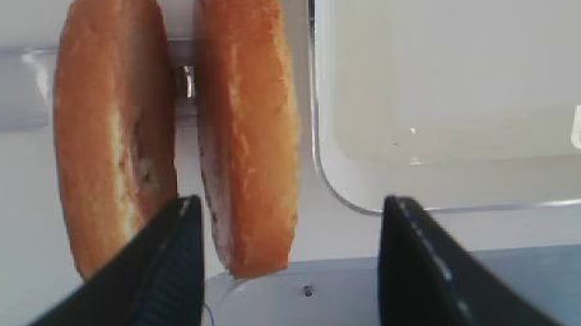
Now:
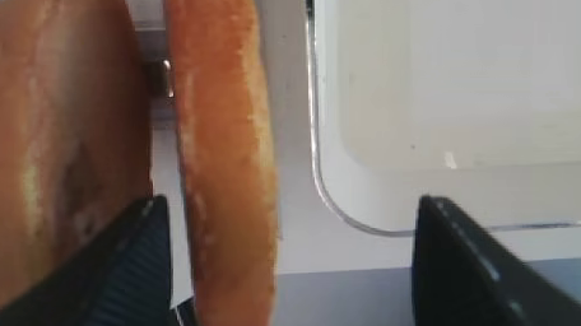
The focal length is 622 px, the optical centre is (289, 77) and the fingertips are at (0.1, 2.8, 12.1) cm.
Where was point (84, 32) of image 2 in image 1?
[141, 26]
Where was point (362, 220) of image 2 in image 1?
[355, 203]
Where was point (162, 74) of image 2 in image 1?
[184, 77]
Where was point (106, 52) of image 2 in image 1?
[153, 47]
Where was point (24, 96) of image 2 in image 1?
[110, 61]
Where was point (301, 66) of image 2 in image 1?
[302, 72]
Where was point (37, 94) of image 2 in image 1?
[118, 61]
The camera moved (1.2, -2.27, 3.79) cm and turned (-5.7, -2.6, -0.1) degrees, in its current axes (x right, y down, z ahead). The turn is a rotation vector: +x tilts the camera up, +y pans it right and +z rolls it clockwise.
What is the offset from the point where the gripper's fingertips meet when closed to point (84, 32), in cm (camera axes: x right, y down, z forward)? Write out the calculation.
In image 1: (141, 26)
Lens distortion: small
Without the rotation = (141, 26) rotated by (5.7, 2.6, 0.1) degrees = (169, -36)
Shift in x = 169 - 84 = 85 px
Pixels from centre = 169 - 289 = -120 px
Depth = (focal length · move right - pixels from centre · move ahead) / shift = (622 · 1.2 - (-120) · 3.79) / 85 = (746.4 - (-454.8)) / 85 = 1201.2 / 85 = 14.1 cm
Right of the camera = (x - centre x) · depth / focal length = (84 - 289) · 14.1 / 622 = -4.6 cm
Down from the camera = (y - centre y) · depth / focal length = (32 - 77) · 14.1 / 622 = -1.0 cm
Offset = (right, down, depth) - fingertips = (-4.6, -1.0, 14.1) - (0.1, 2.8, 12.1) = (-4.7, -3.8, 2.0) cm
Would the fingertips close on that exact spot? no
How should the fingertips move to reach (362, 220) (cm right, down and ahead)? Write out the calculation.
In image 1: (355, 203)
Lens distortion: small
Without the rotation = (355, 203) rotated by (5.7, 2.6, 0.1) degrees = (382, 140)
Shift in y = 140 - 220 = -80 px
Pixels from centre = 140 - 77 = 63 px
Depth = (focal length · move down - pixels from centre · move ahead) / shift = (622 · (-2.27) - 63 · 3.79) / (-80) = (-1411.94 - 238.77) / (-80) = -1650.71 / (-80) = 20.6 cm
Right of the camera = (x - centre x) · depth / focal length = (362 - 289) · 20.6 / 622 = 2.4 cm
Down from the camera = (y - centre y) · depth / focal length = (220 - 77) · 20.6 / 622 = 4.7 cm
Offset = (right, down, depth) - fingertips = (2.4, 4.7, 20.6) - (0.1, 2.8, 12.1) = (2.3, 1.9, 8.5) cm
Would the fingertips close on that exact spot? no
